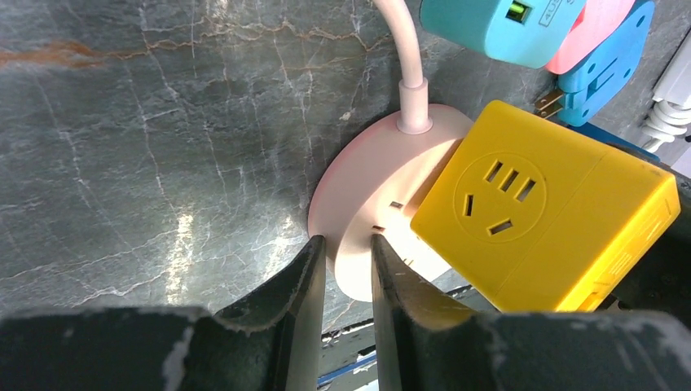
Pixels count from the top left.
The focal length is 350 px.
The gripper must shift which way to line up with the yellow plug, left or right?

right

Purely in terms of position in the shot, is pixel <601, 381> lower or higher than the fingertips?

lower

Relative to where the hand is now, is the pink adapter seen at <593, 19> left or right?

right

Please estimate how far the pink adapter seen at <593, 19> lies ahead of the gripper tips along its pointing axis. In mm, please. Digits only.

84

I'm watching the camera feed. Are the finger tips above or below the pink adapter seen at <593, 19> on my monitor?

below

